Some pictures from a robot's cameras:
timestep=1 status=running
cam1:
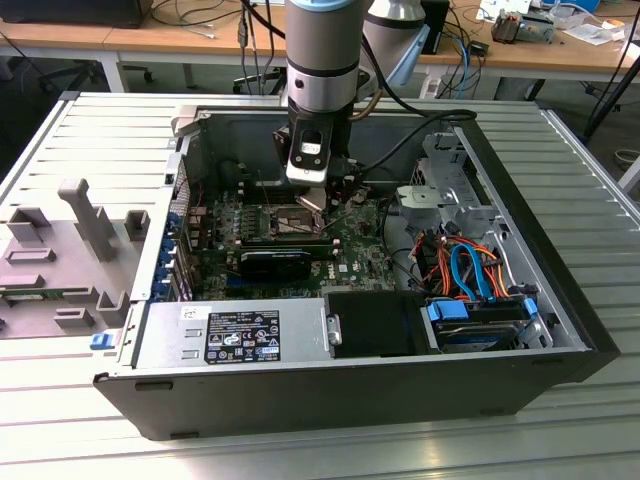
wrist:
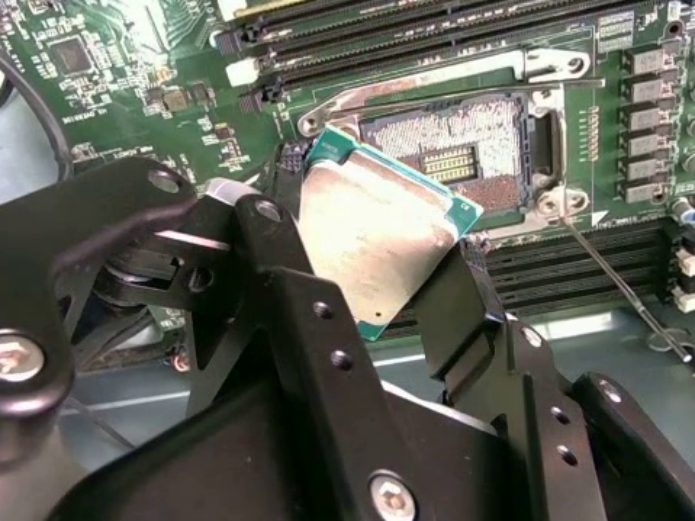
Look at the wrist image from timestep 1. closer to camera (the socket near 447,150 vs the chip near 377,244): the chip
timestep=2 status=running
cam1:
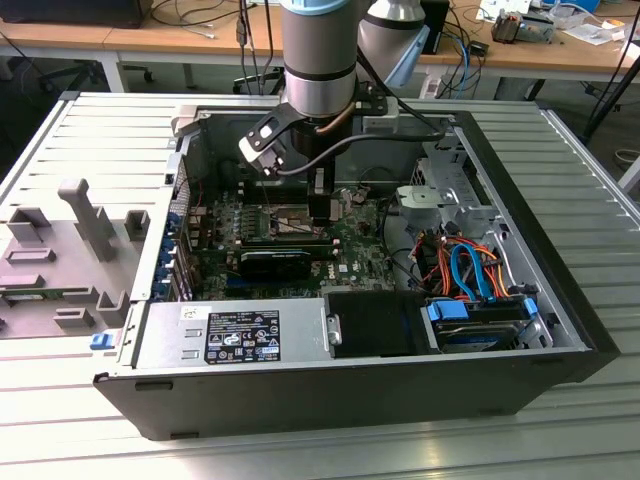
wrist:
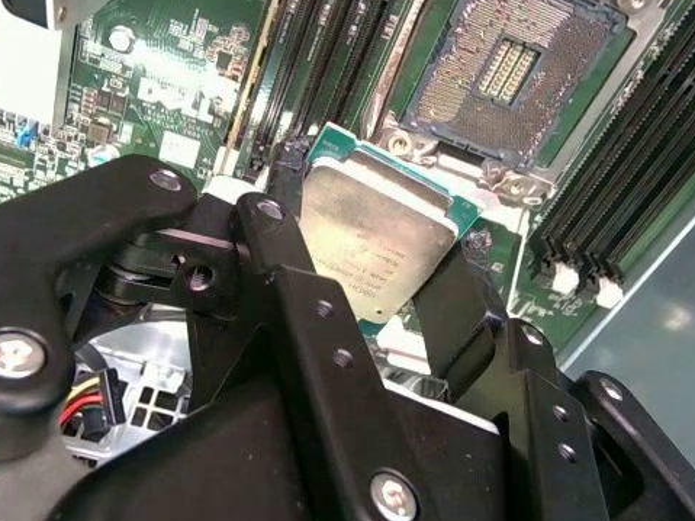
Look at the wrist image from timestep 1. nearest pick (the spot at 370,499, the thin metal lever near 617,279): the spot at 370,499
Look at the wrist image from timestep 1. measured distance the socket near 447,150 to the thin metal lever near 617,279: 7 centimetres
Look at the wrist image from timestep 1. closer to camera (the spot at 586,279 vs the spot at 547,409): the spot at 547,409
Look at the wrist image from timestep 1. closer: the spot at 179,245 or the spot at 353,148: the spot at 179,245
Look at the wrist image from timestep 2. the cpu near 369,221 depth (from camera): 15 centimetres
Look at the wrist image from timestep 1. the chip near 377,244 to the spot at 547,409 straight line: 7 centimetres
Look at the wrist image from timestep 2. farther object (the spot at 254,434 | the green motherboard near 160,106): the green motherboard near 160,106
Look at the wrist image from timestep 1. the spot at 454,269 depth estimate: 15 centimetres
